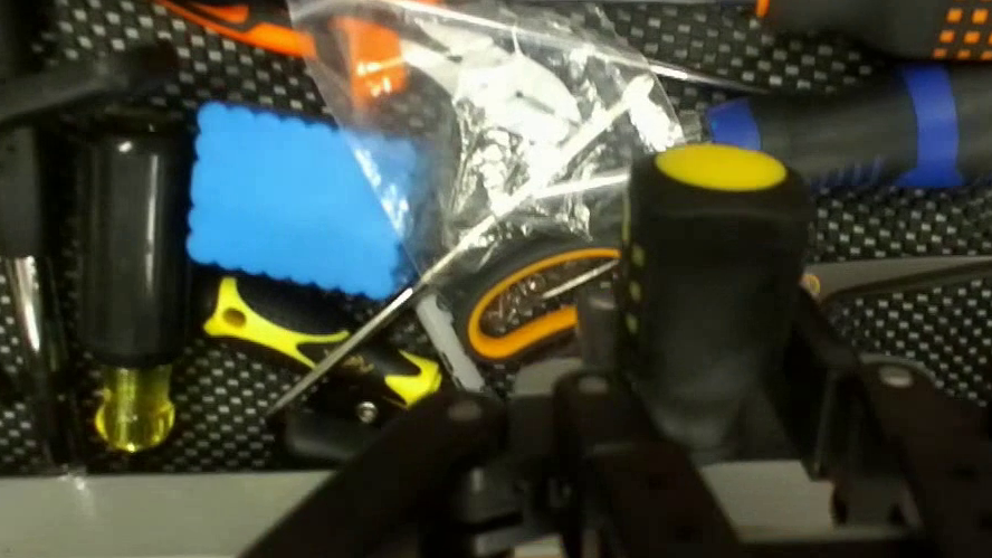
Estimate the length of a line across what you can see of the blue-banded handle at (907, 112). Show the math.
True size ≈ 3.3 cm
Opposite edges: (907, 65), (907, 187)
Size in the image = 187 − 65 = 122 px
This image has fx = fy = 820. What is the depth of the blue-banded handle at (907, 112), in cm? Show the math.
Depth = focal length × true size ÷ size in the image = 820 × 3.3 ÷ 122 = 22.2 cm
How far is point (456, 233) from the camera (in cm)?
23.9
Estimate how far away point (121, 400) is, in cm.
25.5
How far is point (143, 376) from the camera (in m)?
0.25
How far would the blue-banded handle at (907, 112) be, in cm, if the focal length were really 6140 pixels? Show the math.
Depth = focal length × true size ÷ size in the image = 6140 × 3.3 ÷ 122 = 166.1 cm
